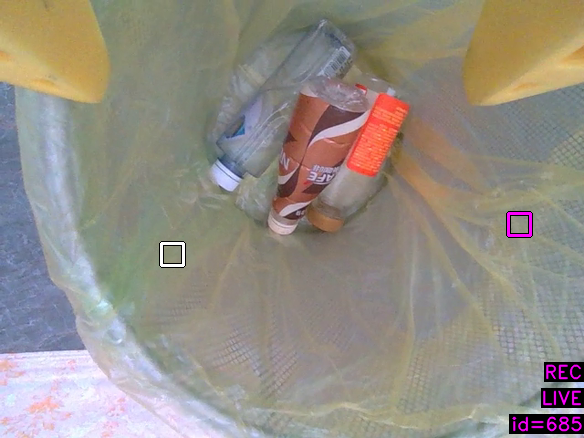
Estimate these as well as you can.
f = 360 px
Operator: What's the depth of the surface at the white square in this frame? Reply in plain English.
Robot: The surface at the white square sits about 6.6 in away.
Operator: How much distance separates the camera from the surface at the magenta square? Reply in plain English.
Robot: 8.7 in from the camera.
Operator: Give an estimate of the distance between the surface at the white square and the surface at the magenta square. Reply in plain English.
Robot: Roughly 8.1 in in a straight line.
